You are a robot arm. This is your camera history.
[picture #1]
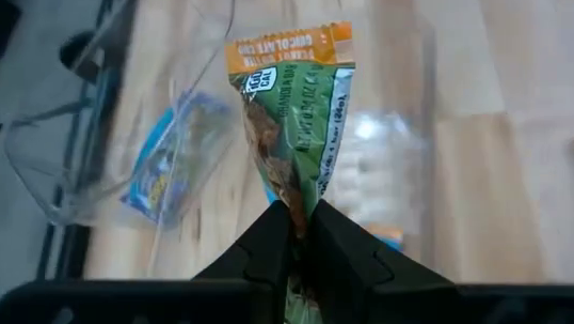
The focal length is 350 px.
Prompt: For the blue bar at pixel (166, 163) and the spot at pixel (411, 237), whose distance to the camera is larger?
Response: The farther one is the blue bar at pixel (166, 163).

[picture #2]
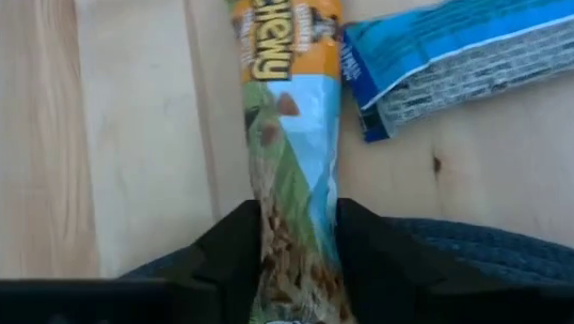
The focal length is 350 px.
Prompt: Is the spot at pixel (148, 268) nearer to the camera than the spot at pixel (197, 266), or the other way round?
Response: The spot at pixel (197, 266) is closest.

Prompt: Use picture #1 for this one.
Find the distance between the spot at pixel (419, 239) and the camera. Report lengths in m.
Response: Depth: 0.242 m.

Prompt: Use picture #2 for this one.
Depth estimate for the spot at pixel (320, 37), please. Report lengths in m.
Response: About 0.101 m from the camera.

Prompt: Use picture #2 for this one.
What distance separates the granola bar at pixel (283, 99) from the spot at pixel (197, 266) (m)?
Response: It's about 0.054 m.

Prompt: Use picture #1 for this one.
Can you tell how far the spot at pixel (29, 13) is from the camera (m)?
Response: Its depth is about 2.448 m.

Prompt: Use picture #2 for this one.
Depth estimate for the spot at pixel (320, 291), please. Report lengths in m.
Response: Maybe 0.093 m.

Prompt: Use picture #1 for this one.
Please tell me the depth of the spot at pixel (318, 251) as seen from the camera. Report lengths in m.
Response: I'd estimate 0.088 m.

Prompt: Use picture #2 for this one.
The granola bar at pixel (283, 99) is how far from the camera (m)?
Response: Looks like 0.099 m.

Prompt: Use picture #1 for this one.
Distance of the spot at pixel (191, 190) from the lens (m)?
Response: Roughly 0.333 m.

